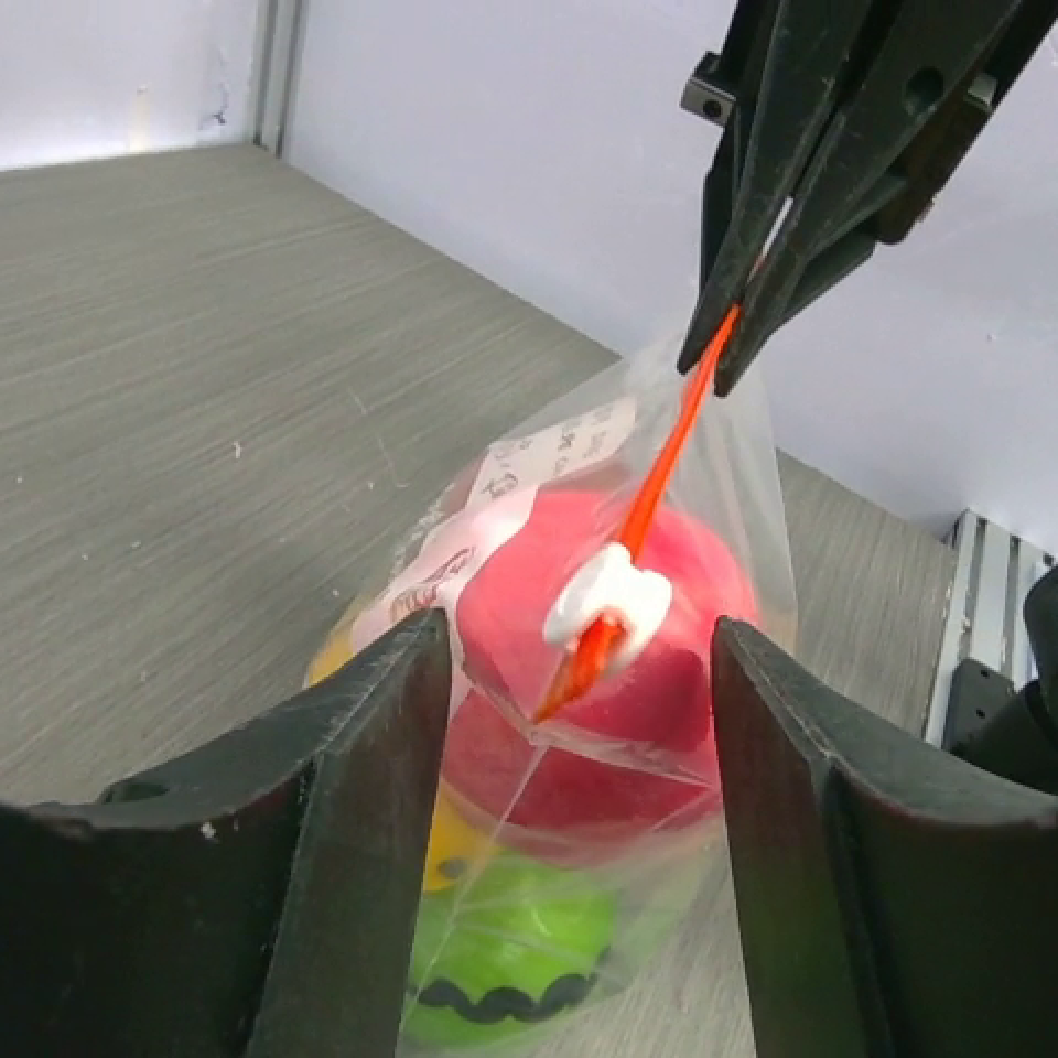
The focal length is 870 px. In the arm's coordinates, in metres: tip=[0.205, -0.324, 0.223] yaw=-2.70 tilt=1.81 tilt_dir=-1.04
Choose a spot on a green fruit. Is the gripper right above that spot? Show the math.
Green fruit: pixel (510, 942)
Spot straight below the gripper: (520, 757)
Offset right in the picture: about 0.021 m
Offset up in the picture: about 0.010 m, ignoring height (the point only appears below the landing spot because of the viewpoint)
Picture right, in the arm's axes = (cos(yaw), sin(yaw)) = (cos(-2.70), sin(-2.70)) = (-0.904, -0.427)
Picture up, in the arm's axes = (-sin(yaw), cos(yaw)) = (0.427, -0.904)
Move = offset right * picture right + offset up * picture up = 0.021 * (-0.904, -0.427) + 0.010 * (0.427, -0.904) = (-0.015, -0.018) m
Goal = tip + move = (0.205, -0.324) + (-0.015, -0.018) = (0.190, -0.342) m
Length of the move = sqrt((-0.015)^2 + (-0.018)^2) = 0.023 m
Lined up (within 0.02 m)? 0.023 >= 0.02, so no
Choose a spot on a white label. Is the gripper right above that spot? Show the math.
White label: pixel (530, 461)
Spot straight below the gripper: (520, 757)
Offset right in the picture: about -0.006 m
Offset up in the picture: about 0.092 m
Picture right, in the arm's axes = (cos(yaw), sin(yaw)) = (cos(-2.70), sin(-2.70)) = (-0.904, -0.427)
Picture up, in the arm's axes = (-sin(yaw), cos(yaw)) = (0.427, -0.904)
Move = offset right * picture right + offset up * picture up = -0.006 * (-0.904, -0.427) + 0.092 * (0.427, -0.904) = (0.045, -0.081) m
Goal = tip + move = (0.205, -0.324) + (0.045, -0.081) = (0.250, -0.405) m
Length of the move = sqrt(0.045^2 + (-0.081)^2) = 0.093 m
Lined up (within 0.02 m)? 0.093 >= 0.02, so no
